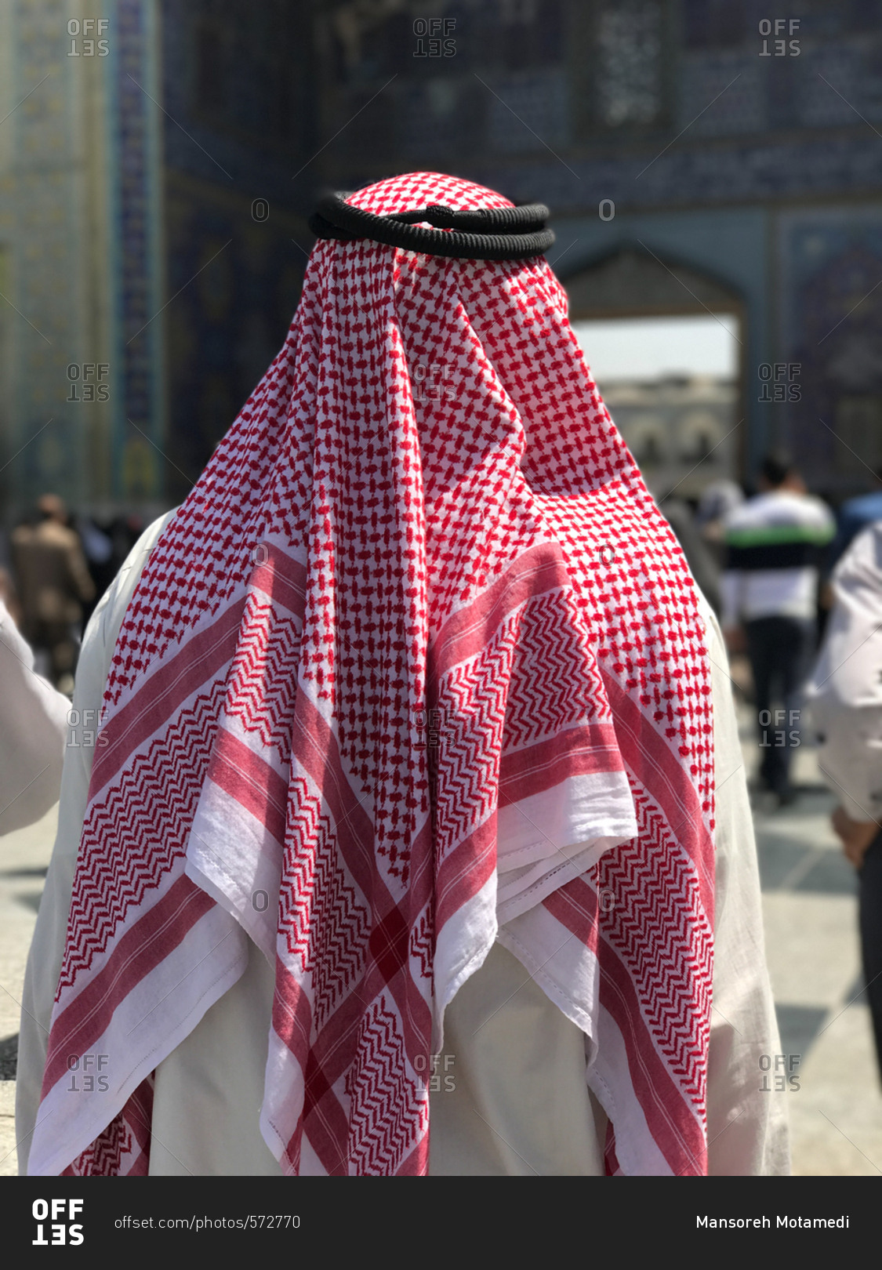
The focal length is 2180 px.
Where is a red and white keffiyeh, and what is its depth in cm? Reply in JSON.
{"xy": [404, 737], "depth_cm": 159.2}
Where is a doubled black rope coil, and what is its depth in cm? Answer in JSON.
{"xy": [446, 233], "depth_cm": 162.1}
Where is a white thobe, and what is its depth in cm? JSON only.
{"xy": [487, 1015], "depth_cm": 160.4}
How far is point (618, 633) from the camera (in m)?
1.62
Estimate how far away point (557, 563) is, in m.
1.60
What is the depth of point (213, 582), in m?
1.62
